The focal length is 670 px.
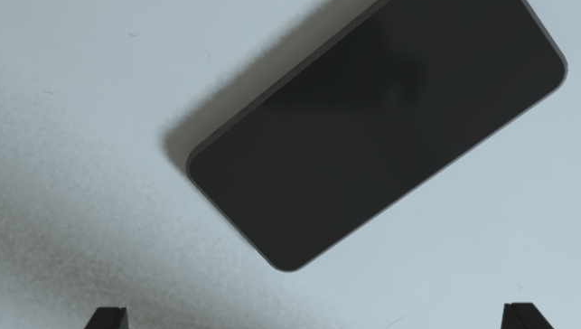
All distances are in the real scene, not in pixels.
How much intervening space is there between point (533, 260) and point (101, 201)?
20.6 cm

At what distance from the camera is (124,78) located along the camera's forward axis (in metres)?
0.289

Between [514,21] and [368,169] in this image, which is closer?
[514,21]

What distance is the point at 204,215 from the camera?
0.313 metres

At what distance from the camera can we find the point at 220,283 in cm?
32.7

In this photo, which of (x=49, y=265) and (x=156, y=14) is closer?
(x=156, y=14)

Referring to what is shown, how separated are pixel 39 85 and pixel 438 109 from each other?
172 millimetres

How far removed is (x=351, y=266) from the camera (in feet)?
1.055

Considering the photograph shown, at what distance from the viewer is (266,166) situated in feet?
0.966

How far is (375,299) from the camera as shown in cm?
32.8

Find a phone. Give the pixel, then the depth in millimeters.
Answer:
(379, 110), 283 millimeters

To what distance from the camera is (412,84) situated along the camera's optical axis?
0.279 metres

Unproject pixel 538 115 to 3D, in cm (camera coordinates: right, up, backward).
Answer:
(10.8, 2.1, -29.1)

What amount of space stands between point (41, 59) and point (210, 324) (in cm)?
15.1

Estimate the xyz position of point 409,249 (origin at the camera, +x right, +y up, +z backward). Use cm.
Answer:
(5.7, -4.1, -31.7)

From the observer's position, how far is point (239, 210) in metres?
0.303

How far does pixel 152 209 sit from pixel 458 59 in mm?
153

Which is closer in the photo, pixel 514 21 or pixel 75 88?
pixel 514 21
